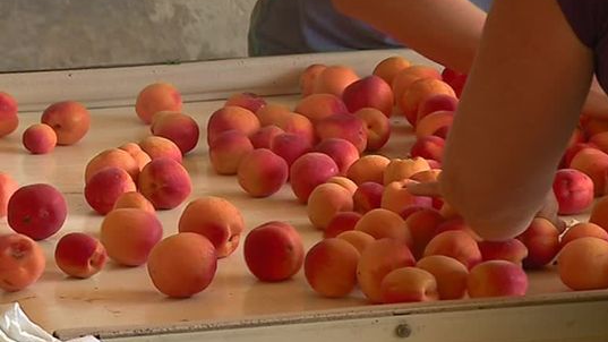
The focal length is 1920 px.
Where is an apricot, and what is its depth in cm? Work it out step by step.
Location: (214, 222)
Edges: (186, 206), (239, 238)
Apparent span = √((239 - 186)² + (238 - 206)²) = 62 px
Actual span ≈ 4.8 cm
Distance from the camera = focal length × actual span / apparent span = 1920 × 4.8 / 62 = 148.6 cm
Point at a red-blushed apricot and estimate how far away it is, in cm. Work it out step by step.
Location: (182, 264)
Edges: (151, 279), (215, 250)
Apparent span = √((215 - 151)² + (279 - 250)²) = 70 px
Actual span ≈ 5.2 cm
Distance from the camera = focal length × actual span / apparent span = 1920 × 5.2 / 70 = 142.6 cm
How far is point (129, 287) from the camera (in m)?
1.438
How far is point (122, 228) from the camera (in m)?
1.470
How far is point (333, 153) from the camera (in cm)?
165.5
